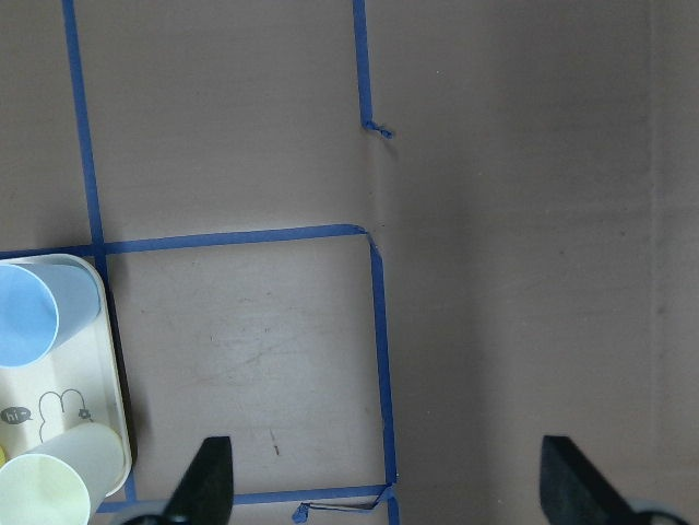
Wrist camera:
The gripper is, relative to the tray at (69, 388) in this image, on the right.
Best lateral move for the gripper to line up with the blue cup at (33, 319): left.
